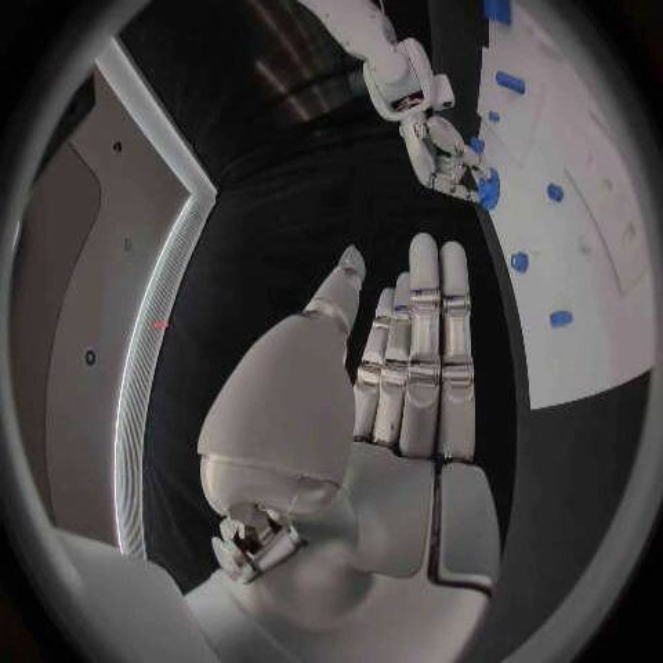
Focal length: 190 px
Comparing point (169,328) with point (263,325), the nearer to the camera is point (263,325).
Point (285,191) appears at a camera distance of 1.041m.
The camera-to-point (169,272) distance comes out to 1.075m.
